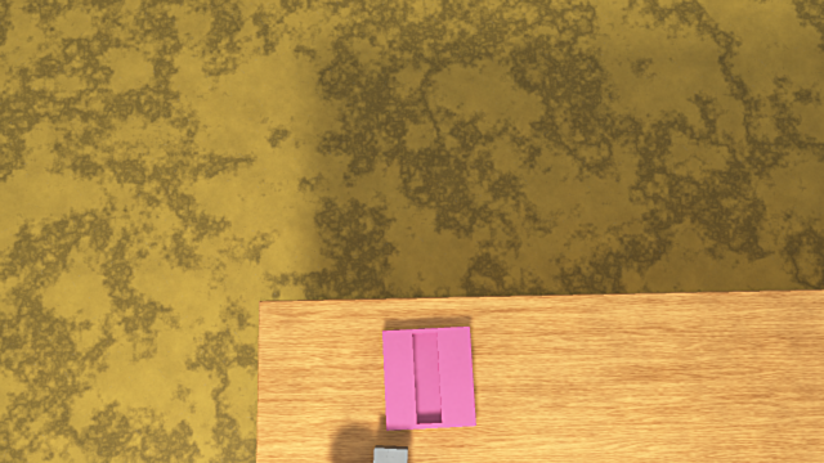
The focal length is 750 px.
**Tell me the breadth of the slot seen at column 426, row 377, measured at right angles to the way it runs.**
3.6 centimetres.

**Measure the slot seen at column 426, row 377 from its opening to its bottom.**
1.5 centimetres.

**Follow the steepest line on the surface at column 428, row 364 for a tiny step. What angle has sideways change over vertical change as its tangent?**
90 deg.

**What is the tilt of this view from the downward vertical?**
11 deg.

